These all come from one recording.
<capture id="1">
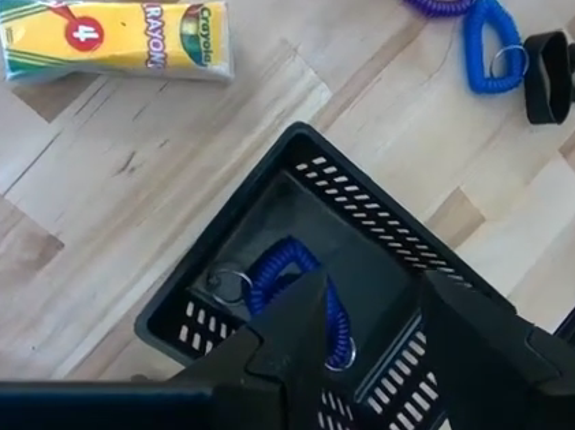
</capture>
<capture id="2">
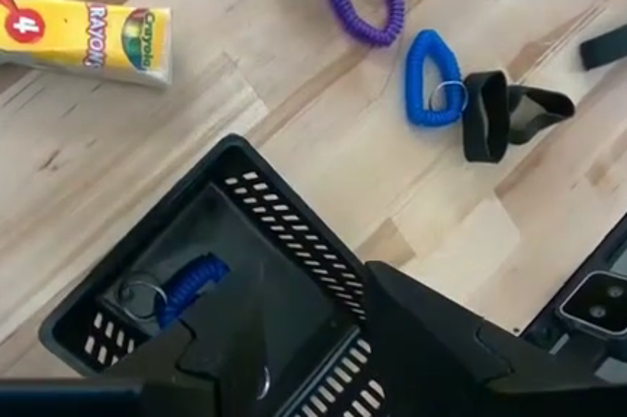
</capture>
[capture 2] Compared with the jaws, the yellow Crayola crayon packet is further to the left in the image.
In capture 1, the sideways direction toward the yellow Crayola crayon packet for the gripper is left.
